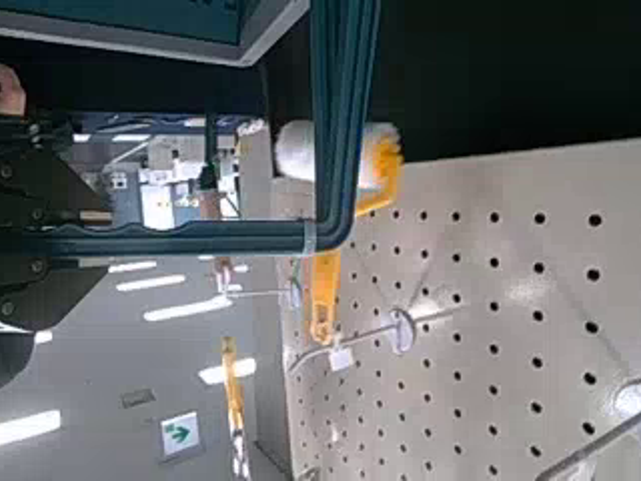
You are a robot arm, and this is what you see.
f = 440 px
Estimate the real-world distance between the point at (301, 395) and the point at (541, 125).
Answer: Somewhere around 389 millimetres.
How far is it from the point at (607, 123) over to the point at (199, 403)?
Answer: Estimated: 3562 millimetres.
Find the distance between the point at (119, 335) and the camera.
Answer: Approximately 3424 millimetres.
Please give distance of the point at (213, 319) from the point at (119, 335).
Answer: I get 795 millimetres.
